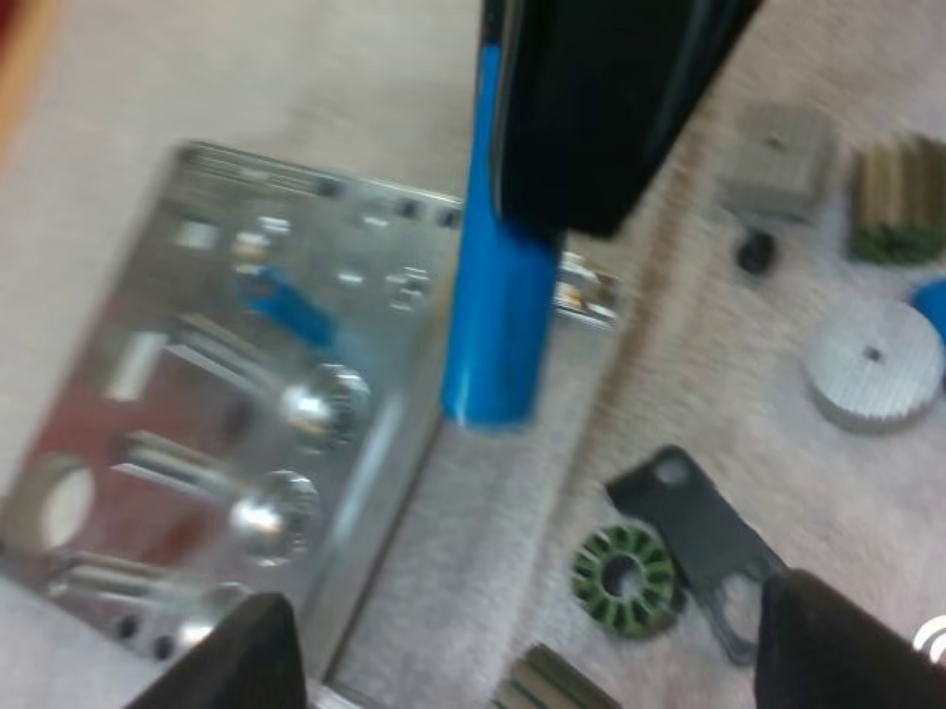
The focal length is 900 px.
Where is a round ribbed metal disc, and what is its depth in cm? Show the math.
Pixel: (875, 365)
Opposite edges: (875, 300), (875, 432)
Size in the image = 432 - 300 = 132 px
Physical size: about 5.1 cm
Depth = focal length * physical size / size in the image = 900 * 5.1 / 132 = 34.8 cm
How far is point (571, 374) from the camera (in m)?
0.409
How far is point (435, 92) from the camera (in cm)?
48.7
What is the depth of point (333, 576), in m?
0.370
